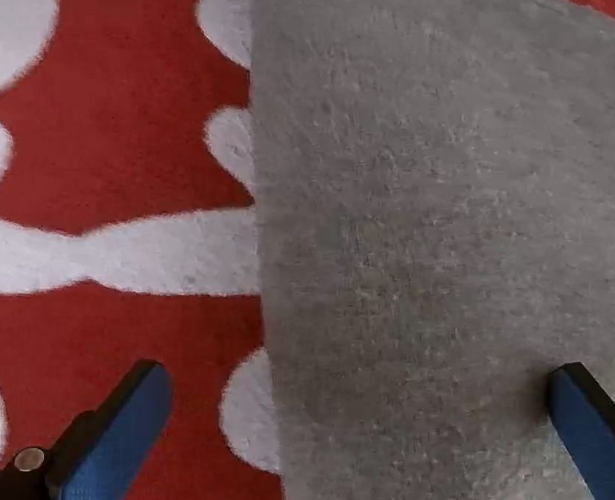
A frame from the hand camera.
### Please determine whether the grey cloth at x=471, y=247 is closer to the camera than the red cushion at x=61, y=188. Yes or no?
yes

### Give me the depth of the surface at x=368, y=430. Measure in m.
0.101 m

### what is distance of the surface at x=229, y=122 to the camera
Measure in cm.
14.6 cm

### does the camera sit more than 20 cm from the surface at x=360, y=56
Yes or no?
no

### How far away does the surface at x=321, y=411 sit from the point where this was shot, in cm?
10.5 cm

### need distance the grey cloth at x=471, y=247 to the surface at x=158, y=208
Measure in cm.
9.5 cm

